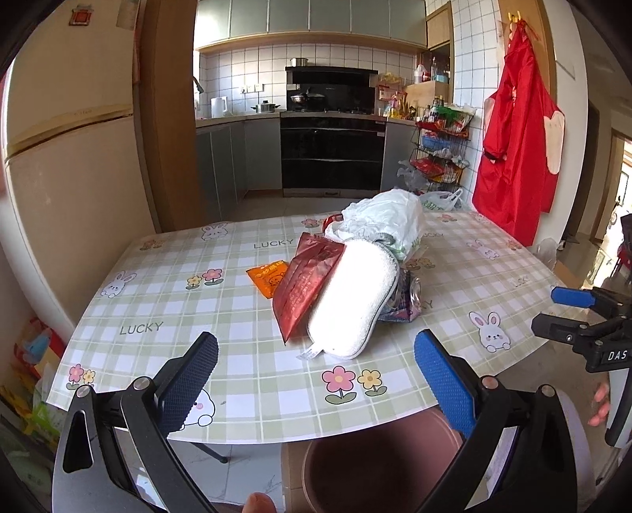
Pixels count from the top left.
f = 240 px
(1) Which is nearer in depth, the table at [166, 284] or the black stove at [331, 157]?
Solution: the table
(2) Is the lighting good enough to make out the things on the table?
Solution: Yes, it's bright and clear.
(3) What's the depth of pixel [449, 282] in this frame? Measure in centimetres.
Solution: approx. 44.5 cm
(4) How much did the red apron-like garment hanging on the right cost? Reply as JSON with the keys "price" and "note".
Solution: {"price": null, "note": "The price can't be told from the photo."}
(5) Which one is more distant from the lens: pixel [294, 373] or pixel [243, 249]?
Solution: pixel [243, 249]
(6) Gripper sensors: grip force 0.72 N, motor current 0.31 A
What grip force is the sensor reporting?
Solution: 0.72 N
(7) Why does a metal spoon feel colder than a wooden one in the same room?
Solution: Metal conducts heat away from your hand faster than wood does.
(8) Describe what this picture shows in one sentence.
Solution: Gripper jaws with black and blue pads reach towards a table with a green checked, bunny-and-flower cover, where a fluffy white item, snack-like packets and a plastic bag sit in a pile, with a kitchen behind.
